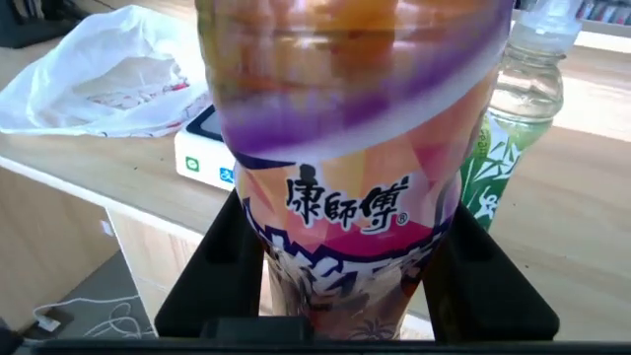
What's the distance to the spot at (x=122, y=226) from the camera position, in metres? 0.361 m.
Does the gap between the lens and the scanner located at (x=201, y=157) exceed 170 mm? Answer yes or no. Yes.
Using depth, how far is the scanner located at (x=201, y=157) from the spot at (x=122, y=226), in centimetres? 12.2 cm.
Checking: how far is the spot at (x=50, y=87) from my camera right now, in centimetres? 47.4 cm.
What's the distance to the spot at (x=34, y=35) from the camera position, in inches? 28.8 in.
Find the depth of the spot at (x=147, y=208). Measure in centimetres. 35.0 cm.
